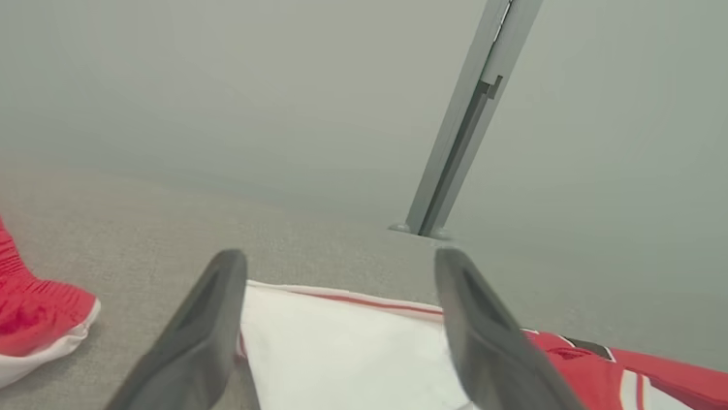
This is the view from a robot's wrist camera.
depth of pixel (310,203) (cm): 73.4
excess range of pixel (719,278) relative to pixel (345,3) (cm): 26.8
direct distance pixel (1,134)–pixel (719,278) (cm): 121.3
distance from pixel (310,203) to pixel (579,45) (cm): 44.4
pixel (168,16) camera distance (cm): 59.9
